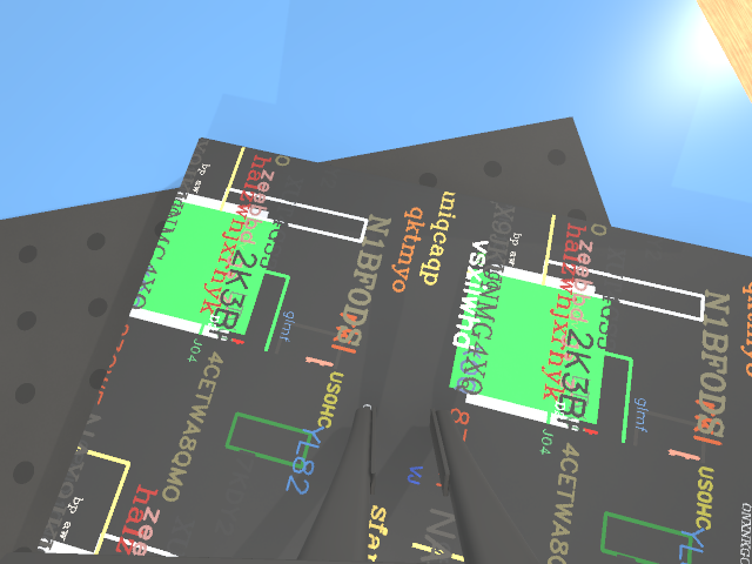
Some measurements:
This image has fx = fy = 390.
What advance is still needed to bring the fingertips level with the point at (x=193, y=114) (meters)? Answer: 0.076 m or so.
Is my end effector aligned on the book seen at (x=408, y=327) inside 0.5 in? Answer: No
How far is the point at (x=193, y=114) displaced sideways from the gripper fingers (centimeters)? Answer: Probably 9.2 cm left.
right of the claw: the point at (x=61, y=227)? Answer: No
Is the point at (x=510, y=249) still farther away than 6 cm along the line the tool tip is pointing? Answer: No
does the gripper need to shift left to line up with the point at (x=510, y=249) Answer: No
